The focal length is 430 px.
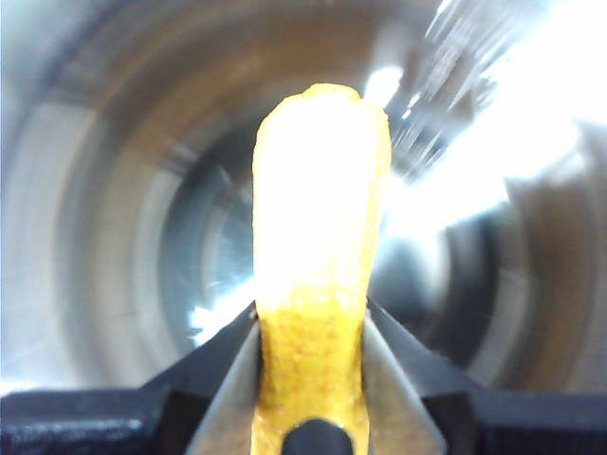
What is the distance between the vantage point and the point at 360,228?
11.0 centimetres

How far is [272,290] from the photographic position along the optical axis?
112 millimetres

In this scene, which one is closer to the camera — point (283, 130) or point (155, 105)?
point (283, 130)

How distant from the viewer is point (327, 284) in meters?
0.11

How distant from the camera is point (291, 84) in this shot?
10.71 inches

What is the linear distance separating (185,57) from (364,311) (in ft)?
0.77

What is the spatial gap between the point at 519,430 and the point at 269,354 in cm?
6.8

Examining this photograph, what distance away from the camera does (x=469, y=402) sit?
7.5 cm

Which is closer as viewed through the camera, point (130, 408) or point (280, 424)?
point (130, 408)

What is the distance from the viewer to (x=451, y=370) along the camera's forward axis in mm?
92

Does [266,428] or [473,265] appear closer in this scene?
[266,428]

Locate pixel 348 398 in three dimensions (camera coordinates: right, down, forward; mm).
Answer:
(10, 46, 113)

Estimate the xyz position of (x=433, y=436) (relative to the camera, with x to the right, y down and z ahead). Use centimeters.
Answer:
(2.2, 3.8, 7.8)

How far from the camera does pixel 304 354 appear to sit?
110 mm

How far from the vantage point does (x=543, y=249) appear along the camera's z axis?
0.843ft

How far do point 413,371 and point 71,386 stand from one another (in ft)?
0.82

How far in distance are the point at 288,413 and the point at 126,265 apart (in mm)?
200
